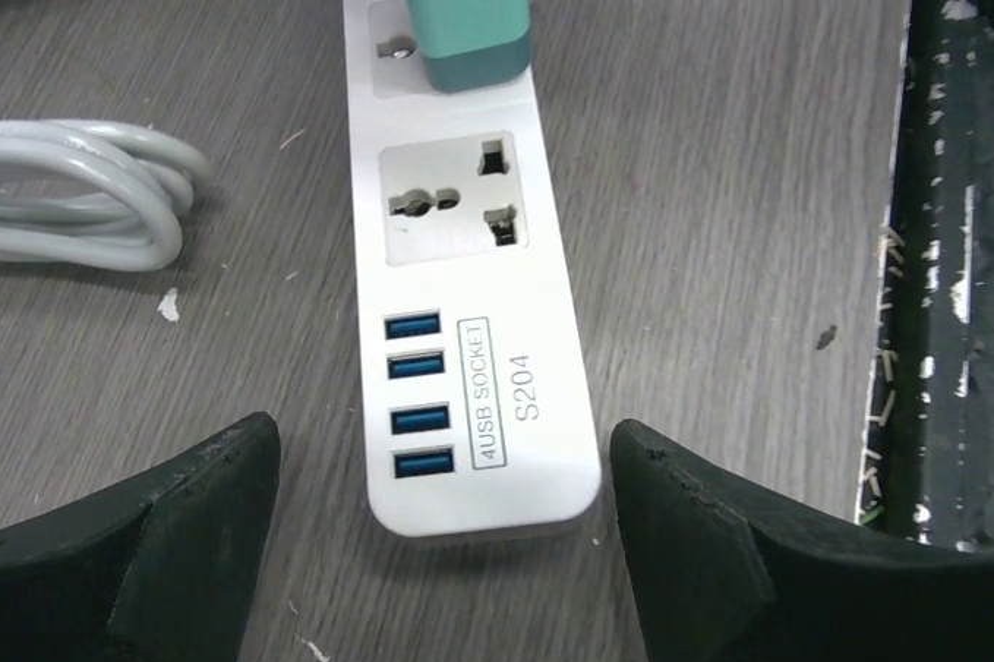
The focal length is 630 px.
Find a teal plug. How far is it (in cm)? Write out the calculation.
Pixel: (475, 32)
Opposite edges: (417, 46), (530, 46)
Size in pixels = 530 - 417 = 113 px
Real size ≈ 2.7 cm
Depth = focal length * real size / size in pixels = 630 * 2.7 / 113 = 15.1 cm
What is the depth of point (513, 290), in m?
0.143
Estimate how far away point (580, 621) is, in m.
0.147
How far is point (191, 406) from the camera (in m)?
0.175
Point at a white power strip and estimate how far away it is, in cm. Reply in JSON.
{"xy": [483, 465], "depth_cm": 13.0}
